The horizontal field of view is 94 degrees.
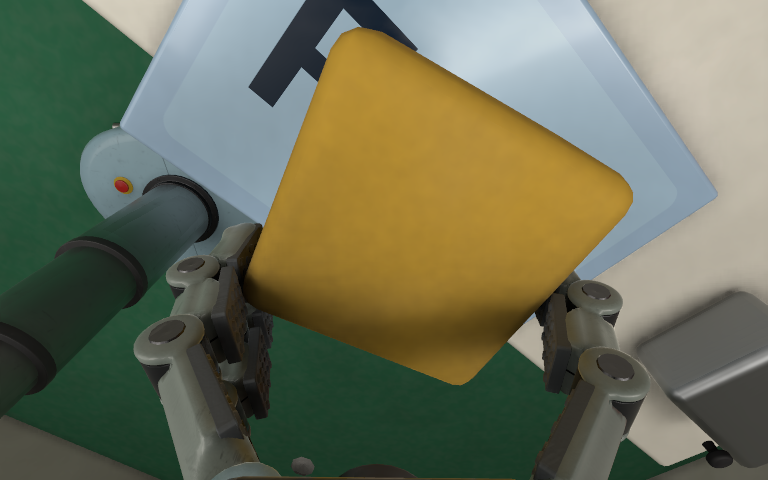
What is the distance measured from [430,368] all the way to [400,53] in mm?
97

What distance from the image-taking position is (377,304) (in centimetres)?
11.1

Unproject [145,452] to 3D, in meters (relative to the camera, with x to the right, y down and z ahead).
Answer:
(-1.332, 1.187, 2.015)

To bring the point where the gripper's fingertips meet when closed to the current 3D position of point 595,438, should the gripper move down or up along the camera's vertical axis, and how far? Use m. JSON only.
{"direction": "down", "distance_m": 0.030}

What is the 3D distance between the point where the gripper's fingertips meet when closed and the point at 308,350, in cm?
154.0

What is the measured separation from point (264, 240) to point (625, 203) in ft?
0.323

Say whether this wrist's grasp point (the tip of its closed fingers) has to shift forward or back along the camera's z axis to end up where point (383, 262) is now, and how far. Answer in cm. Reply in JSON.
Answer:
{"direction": "back", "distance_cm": 4.2}

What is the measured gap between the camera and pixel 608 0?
0.307 m

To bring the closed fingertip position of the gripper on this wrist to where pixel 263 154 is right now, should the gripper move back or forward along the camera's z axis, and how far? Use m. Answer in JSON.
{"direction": "forward", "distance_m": 0.212}

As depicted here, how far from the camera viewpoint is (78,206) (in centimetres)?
125.8

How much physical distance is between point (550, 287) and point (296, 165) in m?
0.080

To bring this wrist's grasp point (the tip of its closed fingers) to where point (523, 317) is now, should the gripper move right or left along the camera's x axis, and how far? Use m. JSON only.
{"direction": "right", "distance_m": 0.039}

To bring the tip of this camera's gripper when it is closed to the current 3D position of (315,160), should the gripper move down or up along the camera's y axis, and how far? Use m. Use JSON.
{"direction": "up", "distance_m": 0.031}

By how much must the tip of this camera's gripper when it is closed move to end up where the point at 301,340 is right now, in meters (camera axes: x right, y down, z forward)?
(-0.358, 0.419, 1.399)

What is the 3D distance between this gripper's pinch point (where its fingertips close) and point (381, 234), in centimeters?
4.8

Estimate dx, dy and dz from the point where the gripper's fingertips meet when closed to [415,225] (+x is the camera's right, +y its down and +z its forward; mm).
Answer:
(4, -15, -48)

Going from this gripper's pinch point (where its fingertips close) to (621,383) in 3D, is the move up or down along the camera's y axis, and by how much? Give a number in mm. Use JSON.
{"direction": "down", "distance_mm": 22}

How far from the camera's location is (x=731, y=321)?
0.426 meters

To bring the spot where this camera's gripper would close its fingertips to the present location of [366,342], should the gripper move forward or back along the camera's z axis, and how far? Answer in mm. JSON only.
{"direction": "back", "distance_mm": 26}

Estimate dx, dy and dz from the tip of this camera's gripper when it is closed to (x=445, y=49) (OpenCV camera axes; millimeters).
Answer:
(48, -174, 163)
